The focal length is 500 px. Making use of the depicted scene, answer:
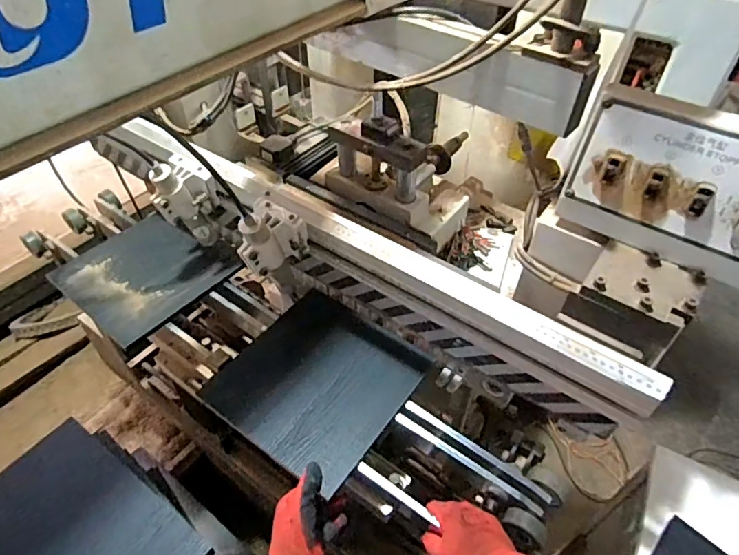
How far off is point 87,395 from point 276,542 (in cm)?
148.7

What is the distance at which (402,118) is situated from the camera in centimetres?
118.6

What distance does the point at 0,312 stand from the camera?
1846mm

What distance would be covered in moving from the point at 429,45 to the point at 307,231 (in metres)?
0.308

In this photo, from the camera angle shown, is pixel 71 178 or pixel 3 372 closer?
pixel 3 372

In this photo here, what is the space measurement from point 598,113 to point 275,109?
6.539ft

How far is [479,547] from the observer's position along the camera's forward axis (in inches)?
23.55

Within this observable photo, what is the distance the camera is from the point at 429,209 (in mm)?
1020

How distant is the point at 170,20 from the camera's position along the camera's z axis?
18.80 inches

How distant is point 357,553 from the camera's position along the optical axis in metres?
1.070

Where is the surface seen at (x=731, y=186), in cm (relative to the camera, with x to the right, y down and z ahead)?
(37.3, -9.3, 51.2)

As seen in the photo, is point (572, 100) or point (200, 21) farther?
point (572, 100)

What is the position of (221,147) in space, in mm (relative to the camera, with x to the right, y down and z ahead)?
(-325, -285, 1089)

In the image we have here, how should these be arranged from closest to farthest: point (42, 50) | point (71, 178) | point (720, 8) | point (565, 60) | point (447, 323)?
point (42, 50) → point (565, 60) → point (447, 323) → point (720, 8) → point (71, 178)

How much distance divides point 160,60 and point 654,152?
0.523m

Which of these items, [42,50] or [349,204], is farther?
[349,204]

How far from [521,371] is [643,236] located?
219mm

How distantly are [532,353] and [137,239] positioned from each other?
792mm

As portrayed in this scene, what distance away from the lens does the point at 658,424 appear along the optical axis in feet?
5.796

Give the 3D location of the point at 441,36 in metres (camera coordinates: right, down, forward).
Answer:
(0.093, -0.311, 0.640)

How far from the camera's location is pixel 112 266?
3.147ft

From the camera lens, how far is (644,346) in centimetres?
56.4

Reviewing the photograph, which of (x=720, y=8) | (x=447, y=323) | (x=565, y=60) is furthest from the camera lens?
(x=720, y=8)
